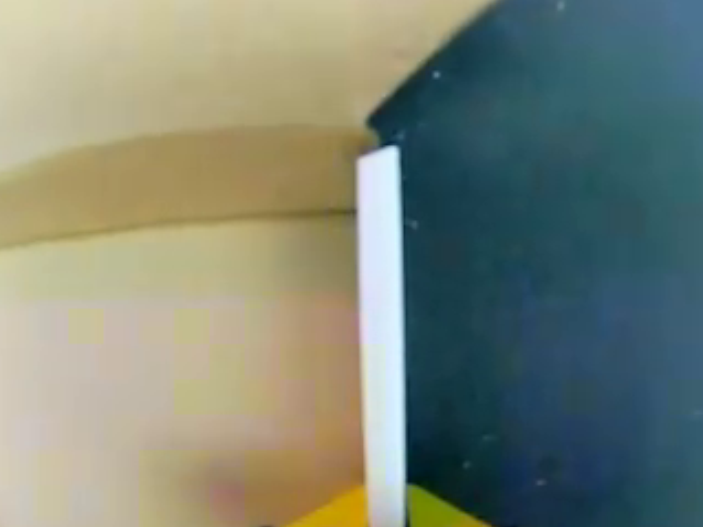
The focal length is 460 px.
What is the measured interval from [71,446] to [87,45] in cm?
11.8

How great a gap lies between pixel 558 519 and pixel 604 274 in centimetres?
6.4

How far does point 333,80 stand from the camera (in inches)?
4.29

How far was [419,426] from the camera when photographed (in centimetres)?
10.1

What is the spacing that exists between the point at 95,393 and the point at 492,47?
13.8cm

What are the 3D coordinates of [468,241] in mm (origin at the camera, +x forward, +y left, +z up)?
(104, -27, 5)

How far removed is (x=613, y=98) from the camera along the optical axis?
10.5cm

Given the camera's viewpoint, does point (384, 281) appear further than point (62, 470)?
No

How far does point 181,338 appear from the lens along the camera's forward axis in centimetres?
10.6

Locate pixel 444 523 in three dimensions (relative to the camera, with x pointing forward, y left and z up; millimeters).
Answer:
(74, -17, -48)

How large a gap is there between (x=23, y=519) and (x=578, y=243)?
0.182m

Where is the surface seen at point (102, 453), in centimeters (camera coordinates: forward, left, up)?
(10.5, 6.9, -4.9)

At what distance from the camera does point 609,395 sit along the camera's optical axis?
0.099 metres

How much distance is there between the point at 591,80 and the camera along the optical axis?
106 millimetres

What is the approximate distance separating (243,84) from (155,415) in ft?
0.283

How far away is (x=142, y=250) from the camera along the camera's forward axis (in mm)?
109

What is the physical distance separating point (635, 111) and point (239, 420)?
0.131m

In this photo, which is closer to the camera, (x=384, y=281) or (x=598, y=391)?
(x=384, y=281)

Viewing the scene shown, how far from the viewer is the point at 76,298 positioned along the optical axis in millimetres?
109

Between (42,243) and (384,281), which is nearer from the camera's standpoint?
(384,281)

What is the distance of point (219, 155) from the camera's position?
0.109 meters
